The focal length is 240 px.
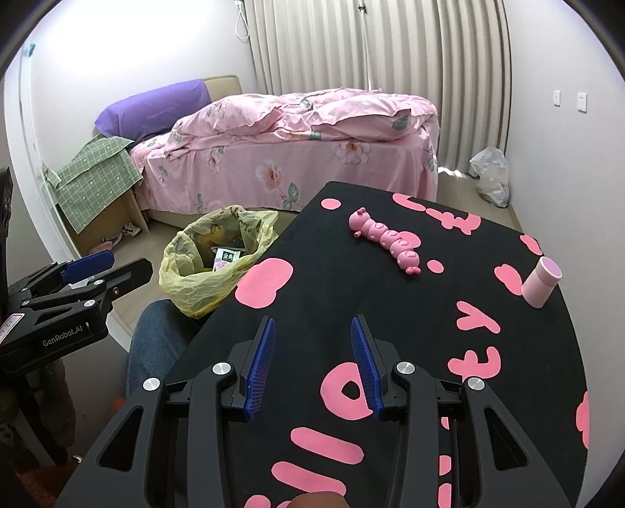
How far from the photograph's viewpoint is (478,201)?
150.7 cm

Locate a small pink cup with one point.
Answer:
(541,281)

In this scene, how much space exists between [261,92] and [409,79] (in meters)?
1.726

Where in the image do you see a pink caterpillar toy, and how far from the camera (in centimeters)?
[387,240], 33.9 centimeters

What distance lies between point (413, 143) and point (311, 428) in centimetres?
67.8

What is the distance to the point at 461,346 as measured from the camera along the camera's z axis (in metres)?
0.225

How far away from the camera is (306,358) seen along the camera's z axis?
22.4 centimetres

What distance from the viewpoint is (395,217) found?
0.427 m

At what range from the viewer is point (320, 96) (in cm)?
92.4

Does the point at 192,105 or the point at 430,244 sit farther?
the point at 192,105

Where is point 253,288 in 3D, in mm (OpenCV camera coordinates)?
(-74, 32, 294)

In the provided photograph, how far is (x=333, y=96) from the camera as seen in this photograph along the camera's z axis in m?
0.967

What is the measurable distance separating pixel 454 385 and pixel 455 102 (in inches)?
95.03

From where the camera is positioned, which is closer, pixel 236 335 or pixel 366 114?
pixel 236 335

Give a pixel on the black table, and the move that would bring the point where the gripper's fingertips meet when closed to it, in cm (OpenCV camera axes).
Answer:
(332, 297), offset (2.2, 0.6, 15.6)

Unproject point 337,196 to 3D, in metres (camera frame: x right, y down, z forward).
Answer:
(0.050, -0.136, 0.486)

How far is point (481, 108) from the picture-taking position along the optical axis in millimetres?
1427

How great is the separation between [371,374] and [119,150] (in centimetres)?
179.5

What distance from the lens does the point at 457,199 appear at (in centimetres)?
152.6

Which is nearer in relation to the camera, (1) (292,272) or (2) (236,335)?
(2) (236,335)
